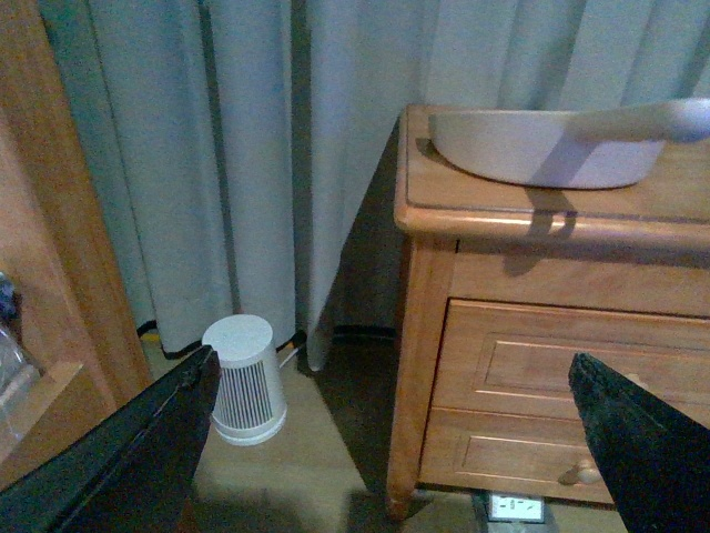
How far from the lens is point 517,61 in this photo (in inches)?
23.97

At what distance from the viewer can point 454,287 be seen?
15.71 inches

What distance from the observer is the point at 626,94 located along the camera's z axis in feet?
2.128

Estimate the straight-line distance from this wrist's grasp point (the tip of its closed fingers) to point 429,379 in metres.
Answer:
0.376

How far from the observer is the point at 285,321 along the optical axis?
2.770 feet

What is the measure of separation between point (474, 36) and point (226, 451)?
747mm

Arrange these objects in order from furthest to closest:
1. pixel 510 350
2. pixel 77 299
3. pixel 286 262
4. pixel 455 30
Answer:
pixel 286 262 → pixel 455 30 → pixel 510 350 → pixel 77 299

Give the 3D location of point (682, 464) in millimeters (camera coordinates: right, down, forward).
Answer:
(53, 31, 71)

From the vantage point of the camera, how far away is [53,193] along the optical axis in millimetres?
293

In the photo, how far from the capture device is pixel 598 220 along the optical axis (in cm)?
34.5

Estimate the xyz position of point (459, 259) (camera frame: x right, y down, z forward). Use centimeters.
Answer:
(9.1, -1.2, 38.1)

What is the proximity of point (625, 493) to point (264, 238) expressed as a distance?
2.301 feet

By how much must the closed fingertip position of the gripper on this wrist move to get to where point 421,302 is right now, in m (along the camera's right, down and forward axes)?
(0.053, 0.006, 0.308)

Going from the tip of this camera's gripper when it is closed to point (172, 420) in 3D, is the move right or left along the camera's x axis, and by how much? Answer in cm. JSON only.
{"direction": "left", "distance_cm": 4.1}

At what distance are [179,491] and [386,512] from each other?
64.4cm

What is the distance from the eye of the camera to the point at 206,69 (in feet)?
2.150

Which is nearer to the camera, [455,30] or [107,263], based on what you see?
[107,263]

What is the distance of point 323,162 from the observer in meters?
0.669

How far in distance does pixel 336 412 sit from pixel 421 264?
512mm

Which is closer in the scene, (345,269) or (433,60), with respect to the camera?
(433,60)

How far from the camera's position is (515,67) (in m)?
0.614

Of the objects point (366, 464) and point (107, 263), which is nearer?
point (107, 263)

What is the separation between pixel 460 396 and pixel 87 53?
0.675 metres

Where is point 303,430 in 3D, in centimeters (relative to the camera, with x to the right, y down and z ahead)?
(-9.0, 27.8, 77.9)

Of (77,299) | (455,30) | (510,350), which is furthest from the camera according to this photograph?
(455,30)

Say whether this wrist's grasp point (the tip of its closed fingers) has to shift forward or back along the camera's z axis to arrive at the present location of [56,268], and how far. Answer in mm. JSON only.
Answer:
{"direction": "forward", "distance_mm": 194}

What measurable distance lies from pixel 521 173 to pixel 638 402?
1.117 ft
